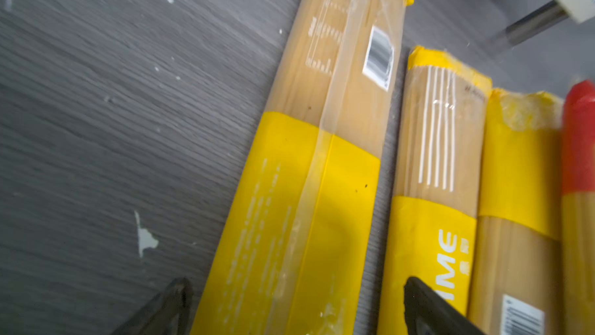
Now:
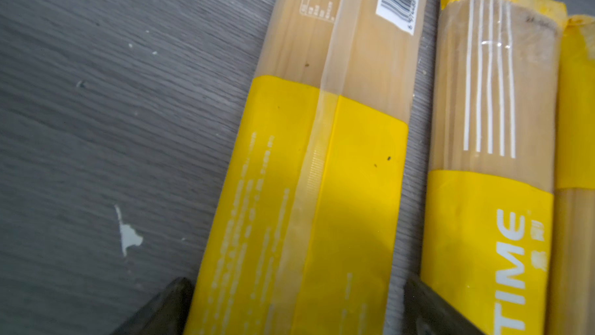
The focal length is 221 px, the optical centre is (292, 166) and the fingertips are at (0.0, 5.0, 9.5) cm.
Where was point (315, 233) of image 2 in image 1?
[309, 242]
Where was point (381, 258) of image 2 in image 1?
[356, 264]
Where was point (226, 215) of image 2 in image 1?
[240, 225]
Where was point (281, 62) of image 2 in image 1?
[289, 103]
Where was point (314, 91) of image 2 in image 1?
[314, 129]
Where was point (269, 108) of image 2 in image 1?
[278, 139]
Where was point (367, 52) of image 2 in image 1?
[354, 101]
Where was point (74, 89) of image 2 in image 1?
[102, 103]
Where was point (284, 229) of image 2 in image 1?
[286, 238]
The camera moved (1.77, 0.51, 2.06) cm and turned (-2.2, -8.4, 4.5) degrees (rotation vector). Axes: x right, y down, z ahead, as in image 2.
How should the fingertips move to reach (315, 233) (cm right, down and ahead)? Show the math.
Match in image 1: (309, 242)
Lens distortion: small
Without the rotation = (309, 242) rotated by (2.2, 8.4, -4.5) degrees = (347, 231)
Disparity in x = 347 - 315 = 32 px
Pixels from centre = 347 - 292 = 55 px
Depth = (focal length × move right - pixels from centre × move ahead) / disparity = (221 × 1.77 - 55 × 2.06) / 32 = (391.17 - 113.3) / 32 = 277.87 / 32 = 8.7 cm
Right of the camera = (x - centre x) × depth / focal length = (315 - 292) × 8.7 / 221 = 0.9 cm
Down from the camera = (y - centre y) × depth / focal length = (233 - 166) × 8.7 / 221 = 2.6 cm
Offset = (right, down, depth) - fingertips = (0.9, 2.6, 8.7) - (0.0, 5.0, 9.5) = (0.9, -2.4, -0.8) cm
Between the fingers? no
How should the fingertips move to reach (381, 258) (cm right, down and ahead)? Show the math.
Match in image 1: (356, 264)
Lens distortion: small
Without the rotation = (356, 264) rotated by (2.2, 8.4, -4.5) degrees = (399, 253)
Disparity in x = 399 - 381 = 18 px
Pixels from centre = 399 - 292 = 107 px
Depth = (focal length × move right - pixels from centre × move ahead) / disparity = (221 × 1.77 - 107 × 2.06) / 18 = (391.17 - 220.42) / 18 = 170.75 / 18 = 9.5 cm
Right of the camera ≈ 3.9 cm
Down from the camera ≈ 3.7 cm
Offset = (right, down, depth) - fingertips = (3.9, 3.7, 9.5) - (0.0, 5.0, 9.5) = (3.9, -1.3, 0.0) cm
Between the fingers? maybe
